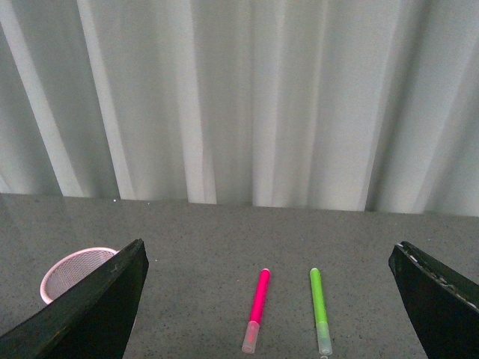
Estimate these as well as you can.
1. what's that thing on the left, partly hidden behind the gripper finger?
it's a round, pink-rimmed container that looks like a small basket or bowl.
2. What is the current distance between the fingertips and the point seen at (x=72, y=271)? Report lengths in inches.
13.6 inches
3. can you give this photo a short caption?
two slim pens between gripper fingers
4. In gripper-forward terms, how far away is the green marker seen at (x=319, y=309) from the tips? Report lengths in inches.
7.3 inches
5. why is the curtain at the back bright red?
it isn't red, the curtain is a pale grey.
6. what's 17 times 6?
it's 102
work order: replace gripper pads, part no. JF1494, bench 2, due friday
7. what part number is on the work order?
the part number is JF1494.
